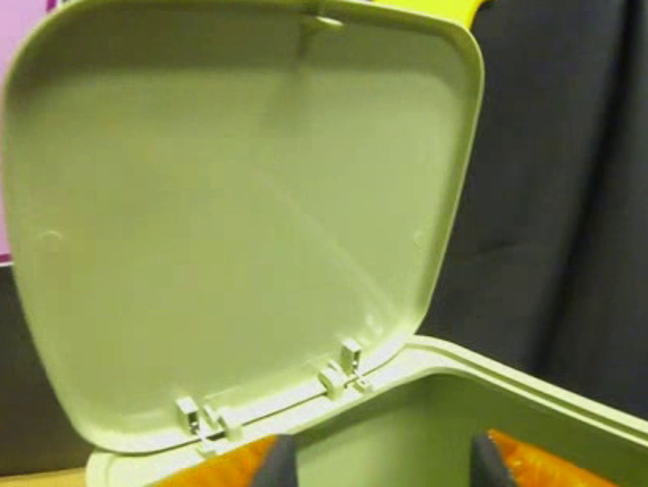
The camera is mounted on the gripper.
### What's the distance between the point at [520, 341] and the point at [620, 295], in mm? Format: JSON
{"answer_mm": 137}

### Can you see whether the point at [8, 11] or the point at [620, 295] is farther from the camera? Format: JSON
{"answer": "point at [620, 295]"}

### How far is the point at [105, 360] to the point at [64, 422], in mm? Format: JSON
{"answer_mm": 282}

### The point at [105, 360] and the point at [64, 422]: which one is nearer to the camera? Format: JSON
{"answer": "point at [105, 360]"}

